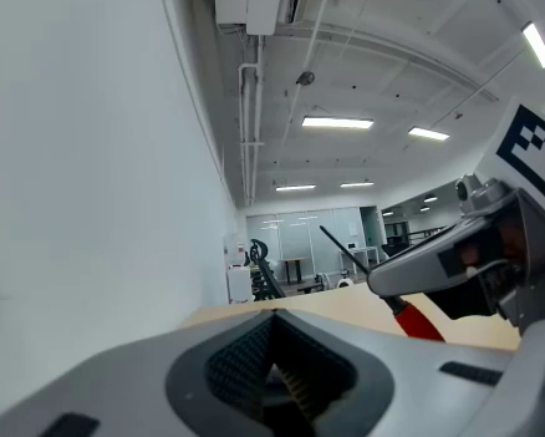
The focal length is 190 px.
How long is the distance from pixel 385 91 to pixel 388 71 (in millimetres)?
435

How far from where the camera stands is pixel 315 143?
4.075m

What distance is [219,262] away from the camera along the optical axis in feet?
5.905

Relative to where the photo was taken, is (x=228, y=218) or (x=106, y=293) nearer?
(x=106, y=293)

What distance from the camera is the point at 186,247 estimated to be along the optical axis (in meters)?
0.907

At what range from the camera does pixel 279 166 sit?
5.038m

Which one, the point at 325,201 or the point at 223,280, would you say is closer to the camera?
the point at 223,280

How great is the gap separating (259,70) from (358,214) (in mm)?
5113

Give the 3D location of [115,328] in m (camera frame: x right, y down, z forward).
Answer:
(-0.368, 0.258, 0.323)

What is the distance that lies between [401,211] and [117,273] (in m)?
6.698

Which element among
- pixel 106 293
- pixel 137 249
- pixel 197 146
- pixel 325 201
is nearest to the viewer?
pixel 106 293

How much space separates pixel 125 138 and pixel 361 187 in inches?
241.52

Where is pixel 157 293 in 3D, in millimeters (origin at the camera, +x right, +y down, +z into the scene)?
(-392, 256, 554)

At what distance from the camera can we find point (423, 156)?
4524mm

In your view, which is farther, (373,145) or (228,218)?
(373,145)

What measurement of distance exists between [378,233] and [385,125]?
3172 millimetres

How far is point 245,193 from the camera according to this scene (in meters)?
4.271

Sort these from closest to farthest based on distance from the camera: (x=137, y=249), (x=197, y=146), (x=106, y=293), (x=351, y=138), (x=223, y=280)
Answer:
(x=106, y=293)
(x=137, y=249)
(x=197, y=146)
(x=223, y=280)
(x=351, y=138)

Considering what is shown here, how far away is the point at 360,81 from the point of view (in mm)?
2371

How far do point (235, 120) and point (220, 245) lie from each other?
7.257 ft

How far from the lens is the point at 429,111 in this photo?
111.46 inches

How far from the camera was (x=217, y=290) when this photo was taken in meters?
1.496

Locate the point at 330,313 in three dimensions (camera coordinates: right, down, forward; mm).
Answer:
(222, 361, 656)
